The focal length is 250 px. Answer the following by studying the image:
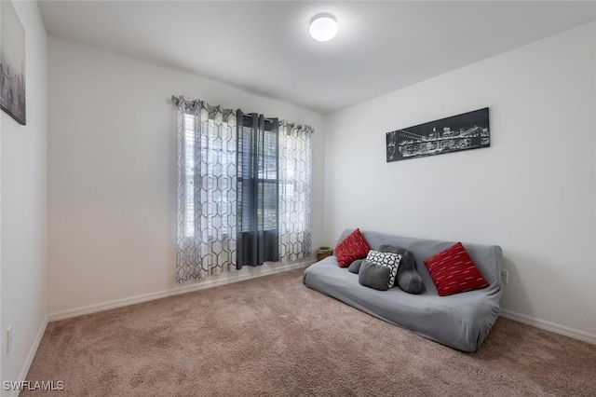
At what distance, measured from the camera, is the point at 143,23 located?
80.3 inches

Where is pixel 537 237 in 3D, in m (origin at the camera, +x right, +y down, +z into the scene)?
(2.12, 0.34, 2.18)

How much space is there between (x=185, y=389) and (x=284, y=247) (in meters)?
2.31

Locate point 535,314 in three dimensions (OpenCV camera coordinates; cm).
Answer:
(210, 103, 219)

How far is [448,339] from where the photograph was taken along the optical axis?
1.81 m

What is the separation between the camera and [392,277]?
2.45 meters

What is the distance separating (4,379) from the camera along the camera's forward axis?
120 centimetres

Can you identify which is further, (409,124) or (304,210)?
(304,210)

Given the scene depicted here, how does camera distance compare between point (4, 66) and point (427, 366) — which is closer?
point (4, 66)

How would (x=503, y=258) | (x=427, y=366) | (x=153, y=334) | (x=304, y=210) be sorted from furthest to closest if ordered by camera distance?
(x=304, y=210) → (x=503, y=258) → (x=153, y=334) → (x=427, y=366)

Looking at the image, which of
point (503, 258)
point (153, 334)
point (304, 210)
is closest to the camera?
point (153, 334)

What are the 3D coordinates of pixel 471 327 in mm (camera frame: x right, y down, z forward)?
(1217, 904, 1730)

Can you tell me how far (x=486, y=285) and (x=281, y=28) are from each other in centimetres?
283

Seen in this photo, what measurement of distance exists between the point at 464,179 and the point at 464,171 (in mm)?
89

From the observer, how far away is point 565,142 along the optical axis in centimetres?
205

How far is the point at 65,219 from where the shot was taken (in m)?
2.22

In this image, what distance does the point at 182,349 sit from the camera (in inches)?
69.8

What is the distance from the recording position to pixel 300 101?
11.9 feet

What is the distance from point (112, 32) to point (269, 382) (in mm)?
2987

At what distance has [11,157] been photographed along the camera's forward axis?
4.40 ft

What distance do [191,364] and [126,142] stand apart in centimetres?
215

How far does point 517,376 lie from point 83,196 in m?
3.61
